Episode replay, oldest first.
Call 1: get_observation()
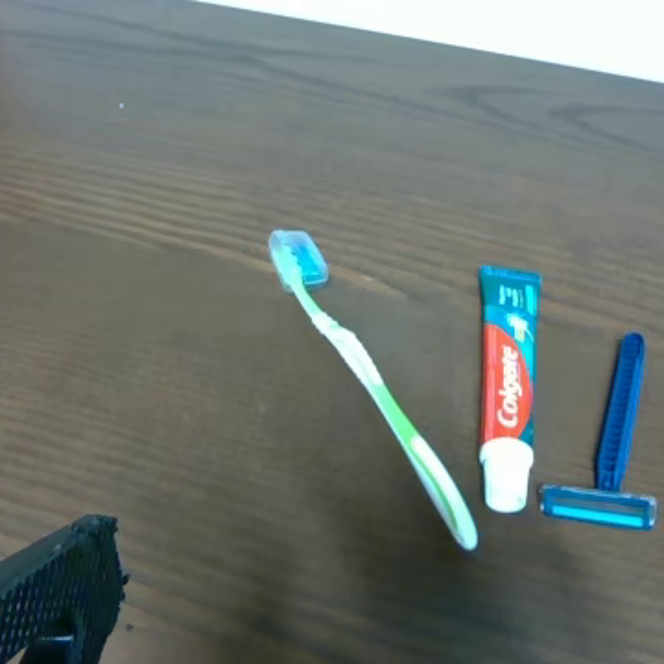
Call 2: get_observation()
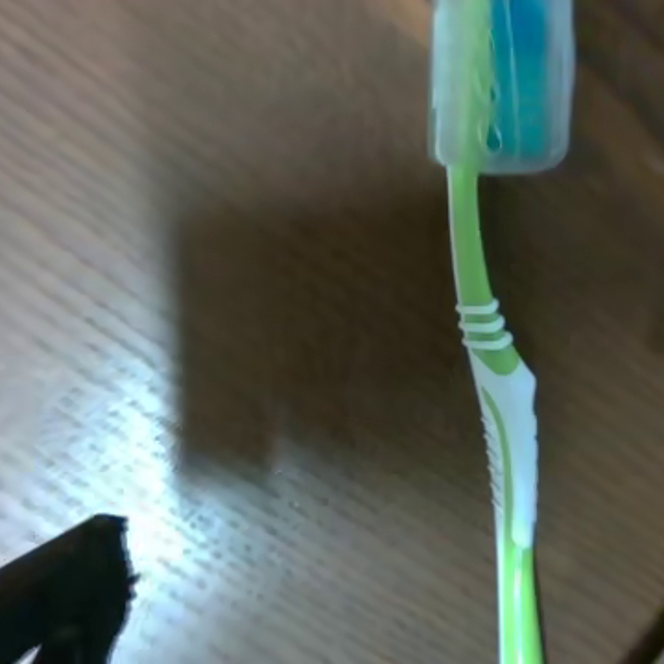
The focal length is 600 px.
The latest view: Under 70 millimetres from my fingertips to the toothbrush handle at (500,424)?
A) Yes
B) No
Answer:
A
